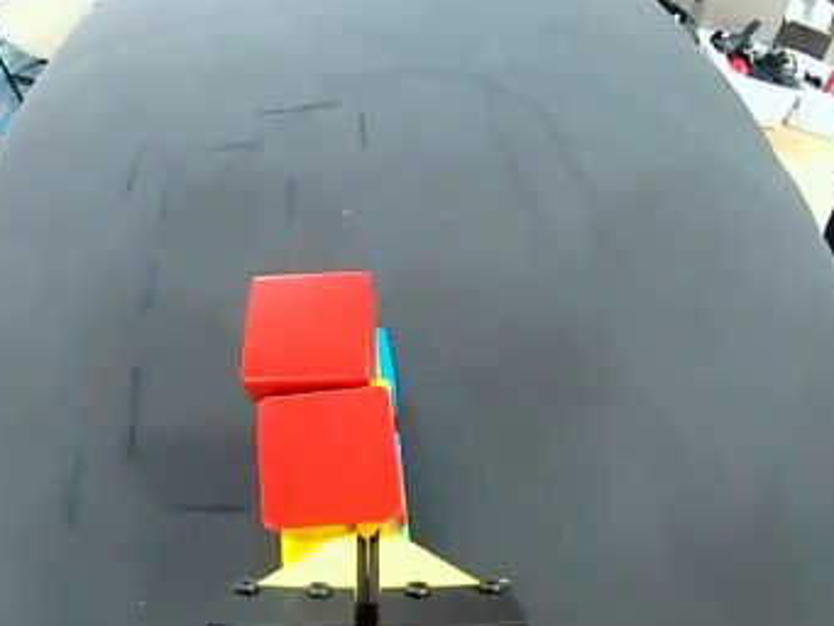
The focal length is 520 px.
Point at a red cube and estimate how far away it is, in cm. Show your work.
Location: (306, 321)
Edges: (246, 338), (375, 332)
Size in pixels = √((375 - 246)² + (338 - 332)²) = 129 px
True size ≈ 3.1 cm
Depth = focal length × true size / size in pixels = 520 × 3.1 / 129 = 12.5 cm
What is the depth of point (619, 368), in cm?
23.7
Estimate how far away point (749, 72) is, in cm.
124.2
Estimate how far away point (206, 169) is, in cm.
31.9
